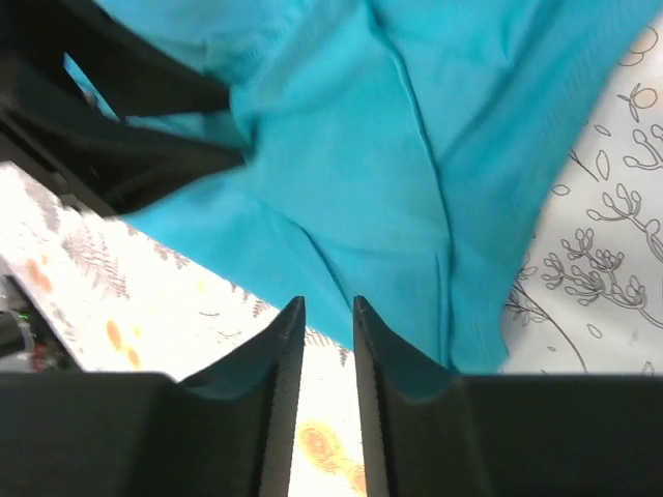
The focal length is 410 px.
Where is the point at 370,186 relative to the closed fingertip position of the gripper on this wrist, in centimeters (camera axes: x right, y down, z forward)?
(2.1, -5.4, 6.3)

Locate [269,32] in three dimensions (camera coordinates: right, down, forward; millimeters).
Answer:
(-34, -122, 224)

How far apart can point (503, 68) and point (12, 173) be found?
610 millimetres

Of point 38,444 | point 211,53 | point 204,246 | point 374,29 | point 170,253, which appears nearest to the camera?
point 38,444

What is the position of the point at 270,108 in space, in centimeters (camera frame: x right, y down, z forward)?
(-3.4, -8.2, 22.9)

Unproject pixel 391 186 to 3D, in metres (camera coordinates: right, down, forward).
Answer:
(0.030, -0.033, 0.206)

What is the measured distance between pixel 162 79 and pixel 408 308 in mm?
187

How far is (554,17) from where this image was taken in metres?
0.155

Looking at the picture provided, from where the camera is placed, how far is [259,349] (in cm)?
9.4

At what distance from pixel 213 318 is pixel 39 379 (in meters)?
0.309

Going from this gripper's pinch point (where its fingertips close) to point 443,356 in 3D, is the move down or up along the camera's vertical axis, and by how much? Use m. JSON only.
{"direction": "down", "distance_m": 0.033}

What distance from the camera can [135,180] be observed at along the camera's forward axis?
22.1 centimetres

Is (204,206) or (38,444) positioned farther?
(204,206)

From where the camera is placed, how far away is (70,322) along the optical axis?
1.709 feet

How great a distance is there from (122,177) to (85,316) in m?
0.347

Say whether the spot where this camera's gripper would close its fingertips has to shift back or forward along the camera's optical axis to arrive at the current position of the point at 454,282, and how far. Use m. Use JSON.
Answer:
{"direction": "forward", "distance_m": 0.051}

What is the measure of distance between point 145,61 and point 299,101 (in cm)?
8.6

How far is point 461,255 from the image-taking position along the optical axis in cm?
19.7

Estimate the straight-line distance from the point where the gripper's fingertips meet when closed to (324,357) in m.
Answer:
0.128

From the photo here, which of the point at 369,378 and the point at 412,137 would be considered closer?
the point at 369,378

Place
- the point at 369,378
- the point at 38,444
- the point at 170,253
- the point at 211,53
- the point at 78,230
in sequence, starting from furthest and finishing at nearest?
the point at 78,230 → the point at 170,253 → the point at 211,53 → the point at 369,378 → the point at 38,444

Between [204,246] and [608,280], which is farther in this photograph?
[204,246]

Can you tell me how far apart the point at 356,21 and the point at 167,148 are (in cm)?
11.2

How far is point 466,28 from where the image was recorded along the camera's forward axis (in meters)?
0.171

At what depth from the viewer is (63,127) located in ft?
0.546

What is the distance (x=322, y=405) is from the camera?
0.279 m

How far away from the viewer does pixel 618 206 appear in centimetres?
15.8
